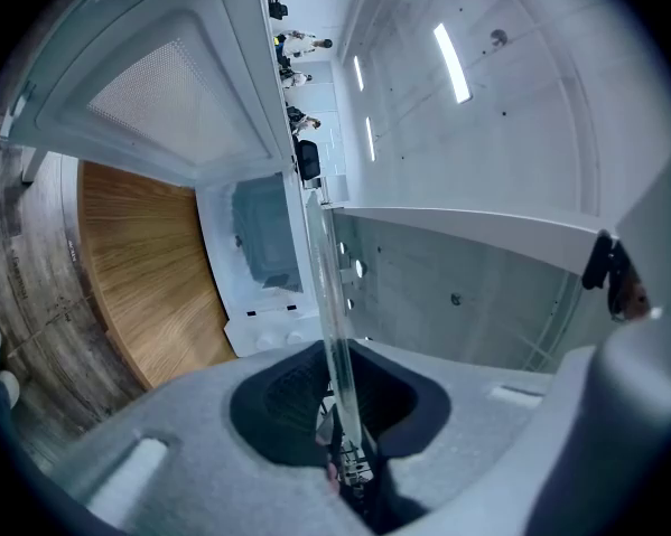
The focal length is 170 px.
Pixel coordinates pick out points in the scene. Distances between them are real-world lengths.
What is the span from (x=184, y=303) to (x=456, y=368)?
0.41 m

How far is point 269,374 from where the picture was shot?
0.07 metres

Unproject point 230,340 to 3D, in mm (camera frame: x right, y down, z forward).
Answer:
(-268, 188, 377)

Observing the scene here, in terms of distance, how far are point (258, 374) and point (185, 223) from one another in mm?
379

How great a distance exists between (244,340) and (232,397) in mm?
403

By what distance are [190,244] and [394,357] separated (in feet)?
1.37

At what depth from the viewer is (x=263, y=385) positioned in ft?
0.20

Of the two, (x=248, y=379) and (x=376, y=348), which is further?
(x=376, y=348)

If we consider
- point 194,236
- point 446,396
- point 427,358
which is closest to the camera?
point 446,396

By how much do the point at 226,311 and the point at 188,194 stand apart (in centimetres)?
29.6

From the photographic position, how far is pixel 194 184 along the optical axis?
29.3cm

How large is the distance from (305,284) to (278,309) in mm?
91

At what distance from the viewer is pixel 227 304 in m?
0.39

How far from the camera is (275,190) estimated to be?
379 millimetres

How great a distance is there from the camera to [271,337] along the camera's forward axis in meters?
0.39

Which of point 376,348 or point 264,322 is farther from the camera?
point 264,322

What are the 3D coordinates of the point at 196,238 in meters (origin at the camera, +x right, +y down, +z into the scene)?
(-0.315, -0.063, 0.318)

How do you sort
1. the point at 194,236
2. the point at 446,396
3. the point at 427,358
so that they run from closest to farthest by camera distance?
1. the point at 446,396
2. the point at 427,358
3. the point at 194,236

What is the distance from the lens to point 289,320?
378 mm

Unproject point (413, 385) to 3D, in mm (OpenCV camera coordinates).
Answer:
(32, 48, 58)

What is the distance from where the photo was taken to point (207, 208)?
0.31 meters

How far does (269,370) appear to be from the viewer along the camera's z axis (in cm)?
6.9

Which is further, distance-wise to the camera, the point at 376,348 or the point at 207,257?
the point at 207,257
